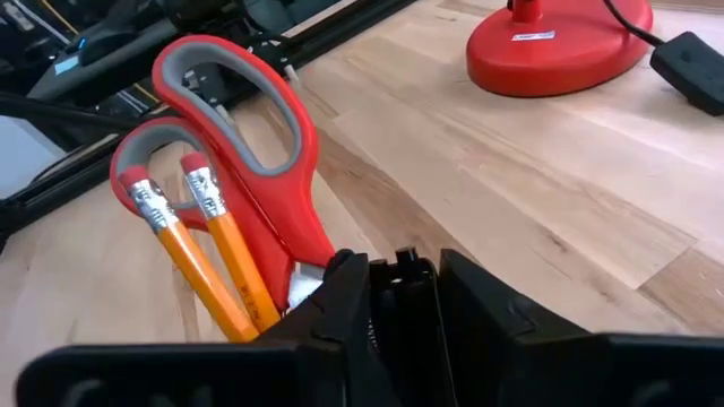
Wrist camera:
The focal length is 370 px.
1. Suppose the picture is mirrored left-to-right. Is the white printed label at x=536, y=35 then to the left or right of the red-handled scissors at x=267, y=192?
left
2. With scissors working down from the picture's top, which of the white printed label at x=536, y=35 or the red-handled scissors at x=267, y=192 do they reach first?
the white printed label
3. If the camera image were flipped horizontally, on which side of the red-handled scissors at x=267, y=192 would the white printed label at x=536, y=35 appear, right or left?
left
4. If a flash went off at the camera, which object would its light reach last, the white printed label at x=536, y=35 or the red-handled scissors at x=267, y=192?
the white printed label
